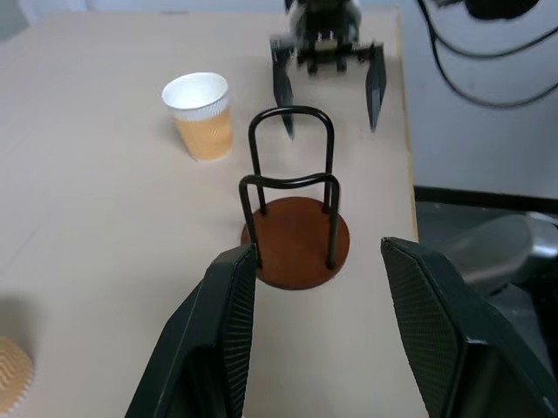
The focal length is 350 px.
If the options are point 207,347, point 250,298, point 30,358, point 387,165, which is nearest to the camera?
point 207,347

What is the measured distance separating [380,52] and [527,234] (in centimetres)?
30.9

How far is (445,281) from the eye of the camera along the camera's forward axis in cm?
7.1

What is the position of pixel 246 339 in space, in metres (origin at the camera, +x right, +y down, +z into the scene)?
(-0.008, 0.030, 0.079)

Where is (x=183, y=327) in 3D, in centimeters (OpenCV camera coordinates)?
(-1.9, 2.3, 6.7)

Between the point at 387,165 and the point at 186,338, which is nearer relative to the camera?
the point at 186,338

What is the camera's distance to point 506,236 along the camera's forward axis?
0.441 m

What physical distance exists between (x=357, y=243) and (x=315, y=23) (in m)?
0.195

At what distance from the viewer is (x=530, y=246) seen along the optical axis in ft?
1.365

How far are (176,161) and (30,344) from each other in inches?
8.67

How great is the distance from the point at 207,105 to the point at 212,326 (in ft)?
1.028

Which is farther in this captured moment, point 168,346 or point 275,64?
point 275,64

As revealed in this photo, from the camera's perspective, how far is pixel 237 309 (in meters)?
0.074

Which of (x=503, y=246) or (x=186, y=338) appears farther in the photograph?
(x=503, y=246)

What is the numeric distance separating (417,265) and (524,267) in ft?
1.475

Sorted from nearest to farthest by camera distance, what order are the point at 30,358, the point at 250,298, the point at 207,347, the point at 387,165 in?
the point at 207,347 < the point at 250,298 < the point at 30,358 < the point at 387,165

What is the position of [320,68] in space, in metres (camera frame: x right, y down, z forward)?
(0.038, -0.132, 0.316)

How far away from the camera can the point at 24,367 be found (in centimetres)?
25.6

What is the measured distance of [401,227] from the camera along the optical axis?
0.321 m

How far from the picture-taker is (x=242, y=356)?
0.076 m

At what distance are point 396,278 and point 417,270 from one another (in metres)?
0.016

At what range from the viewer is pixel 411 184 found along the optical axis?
0.358 meters

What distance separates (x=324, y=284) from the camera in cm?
29.2
